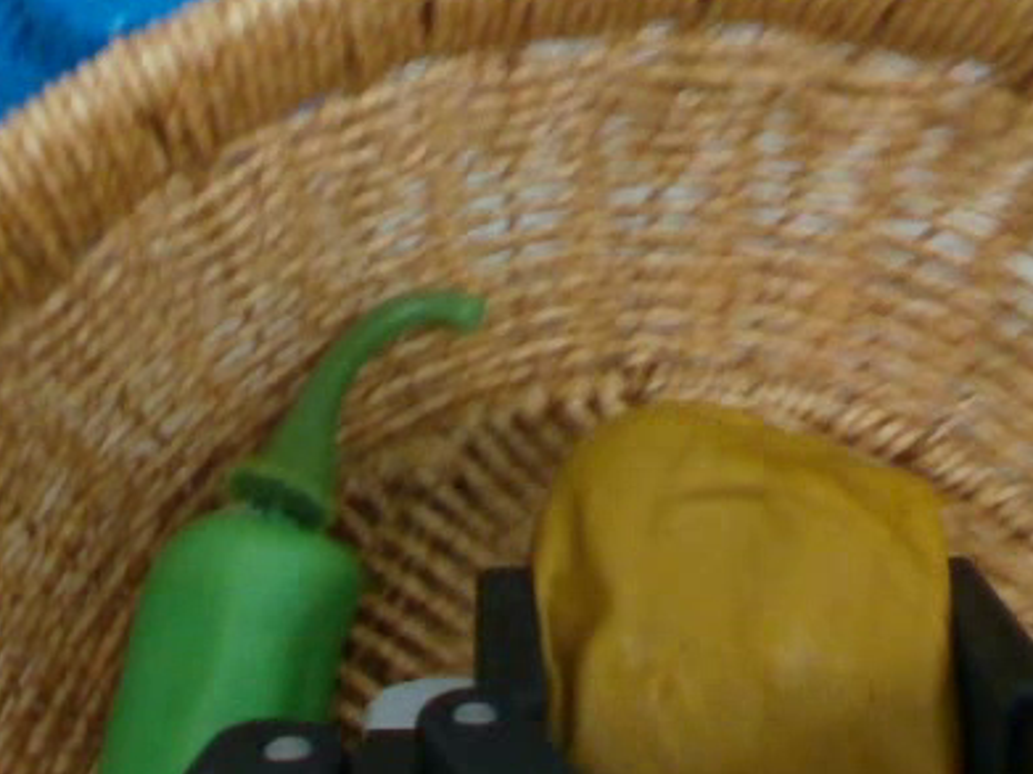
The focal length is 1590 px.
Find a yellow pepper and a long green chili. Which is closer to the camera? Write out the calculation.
Yellow pepper: pixel (748, 627), depth ≈ 16.7 cm
Long green chili: pixel (228, 653), depth ≈ 22.4 cm
Depths: 16.7 < 22.4
Closer to the camera: yellow pepper
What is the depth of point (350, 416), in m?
0.262
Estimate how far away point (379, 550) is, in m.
0.262
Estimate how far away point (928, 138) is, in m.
0.240
